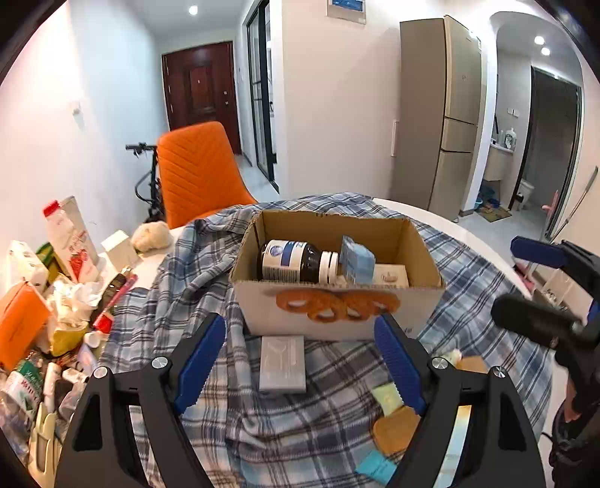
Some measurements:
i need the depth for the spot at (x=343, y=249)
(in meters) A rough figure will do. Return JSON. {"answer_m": 0.29}
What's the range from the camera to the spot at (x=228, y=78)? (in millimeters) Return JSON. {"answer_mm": 2880}
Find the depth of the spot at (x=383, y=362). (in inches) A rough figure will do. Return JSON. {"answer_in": 9}
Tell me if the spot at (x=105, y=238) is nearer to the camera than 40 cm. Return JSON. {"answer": false}
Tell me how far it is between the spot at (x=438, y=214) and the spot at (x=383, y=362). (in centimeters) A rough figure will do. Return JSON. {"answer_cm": 185}
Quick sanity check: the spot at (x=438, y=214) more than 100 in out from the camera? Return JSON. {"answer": false}
